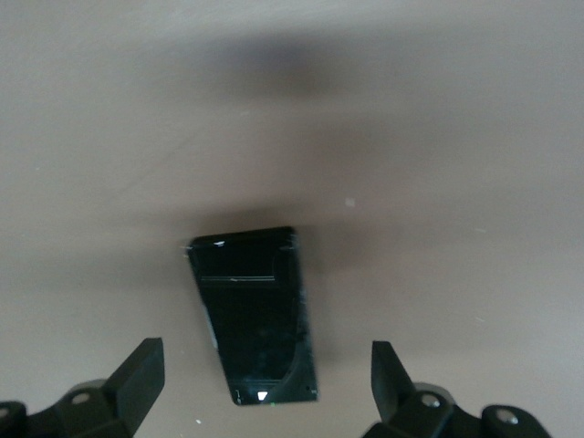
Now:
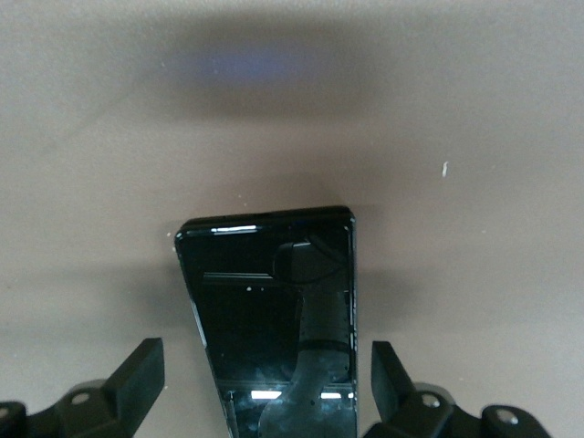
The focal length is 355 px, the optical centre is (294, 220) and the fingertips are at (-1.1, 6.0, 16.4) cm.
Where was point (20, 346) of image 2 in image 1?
[84, 325]
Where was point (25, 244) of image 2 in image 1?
[90, 256]
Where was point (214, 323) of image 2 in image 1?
[222, 319]
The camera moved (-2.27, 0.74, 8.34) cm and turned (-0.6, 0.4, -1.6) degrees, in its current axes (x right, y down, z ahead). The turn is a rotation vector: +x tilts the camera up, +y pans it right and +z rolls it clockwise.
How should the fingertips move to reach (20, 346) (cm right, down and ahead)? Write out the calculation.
Match in image 1: (84, 325)
Lens distortion: small
Without the rotation = (84, 325) rotated by (0.6, -0.4, 1.6) degrees = (78, 315)
Disparity in x = 78 − 20 = 58 px
Pixels from centre = 78 − 294 = -216 px
Depth = (focal length × move right − pixels from centre × move ahead) ÷ disparity = (355 × (-2.27) − (-216) × 8.34) ÷ 58 = (-805.85 − (-1801.44)) ÷ 58 = 995.59 ÷ 58 = 17.2 cm
Right of the camera ≈ -13.5 cm
Down from the camera ≈ 6.2 cm
From the fingertips = (right, down, depth) − fingertips = (-13.5, 6.2, 17.2) − (-1.1, 6.0, 16.4) = (-12.4, 0.2, 0.8) cm
Between the fingers? no
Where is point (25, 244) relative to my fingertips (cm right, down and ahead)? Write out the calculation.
Match in image 1: (90, 256)
Lens distortion: small
Without the rotation = (90, 256) rotated by (0.6, -0.4, 1.6) degrees = (86, 247)
Disparity in x = 86 − 25 = 61 px
Pixels from centre = 86 − 294 = -208 px
Depth = (focal length × move right − pixels from centre × move ahead) ÷ disparity = (355 × (-2.27) − (-208) × 8.34) ÷ 61 = (-805.85 − (-1734.72)) ÷ 61 = 928.87 ÷ 61 = 15.2 cm
Right of the camera ≈ -11.7 cm
Down from the camera ≈ 1.0 cm
From the fingertips = (right, down, depth) − fingertips = (-11.7, 1.0, 15.2) − (-1.1, 6.0, 16.4) = (-10.6, -5.0, -1.2) cm
Between the fingers? no
